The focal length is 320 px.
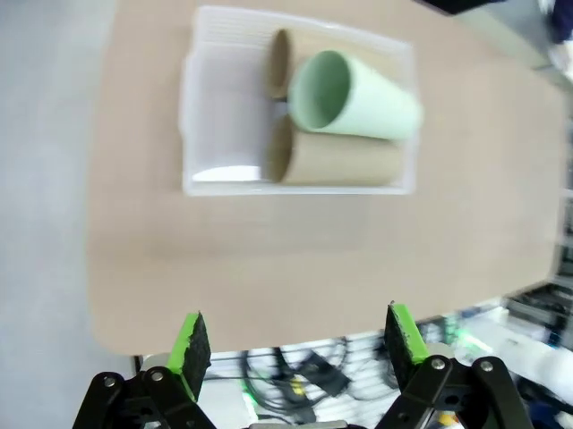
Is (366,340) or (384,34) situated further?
(366,340)

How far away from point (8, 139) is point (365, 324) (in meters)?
1.104

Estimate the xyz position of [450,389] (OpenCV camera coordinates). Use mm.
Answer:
(64, 63, 99)

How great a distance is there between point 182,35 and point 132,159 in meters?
0.178

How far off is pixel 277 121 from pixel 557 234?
3.981 ft

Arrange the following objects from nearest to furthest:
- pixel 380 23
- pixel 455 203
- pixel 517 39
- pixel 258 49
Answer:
pixel 258 49, pixel 380 23, pixel 455 203, pixel 517 39

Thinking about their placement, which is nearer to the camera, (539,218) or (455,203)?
(455,203)

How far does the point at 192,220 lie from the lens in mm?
408

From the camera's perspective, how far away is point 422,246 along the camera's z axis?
609 mm

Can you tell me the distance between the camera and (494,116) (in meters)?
0.697

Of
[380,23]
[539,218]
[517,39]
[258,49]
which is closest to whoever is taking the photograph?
[258,49]

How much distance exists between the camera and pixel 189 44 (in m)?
0.375

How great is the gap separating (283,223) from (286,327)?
16.5 centimetres

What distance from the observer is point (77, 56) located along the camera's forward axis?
0.782 metres

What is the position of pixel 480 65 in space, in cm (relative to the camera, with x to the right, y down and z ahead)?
(51.3, -39.9, 65.1)

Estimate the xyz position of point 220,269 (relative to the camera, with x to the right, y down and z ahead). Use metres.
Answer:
(-0.080, 0.065, 0.432)

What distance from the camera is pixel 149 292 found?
0.393 m

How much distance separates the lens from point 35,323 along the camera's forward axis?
80.4 centimetres

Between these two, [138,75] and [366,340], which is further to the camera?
[366,340]

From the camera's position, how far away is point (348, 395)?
2.542 feet

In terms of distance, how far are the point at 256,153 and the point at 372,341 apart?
1.853ft

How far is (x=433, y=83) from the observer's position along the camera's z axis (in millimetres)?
574

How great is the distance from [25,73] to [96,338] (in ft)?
3.007
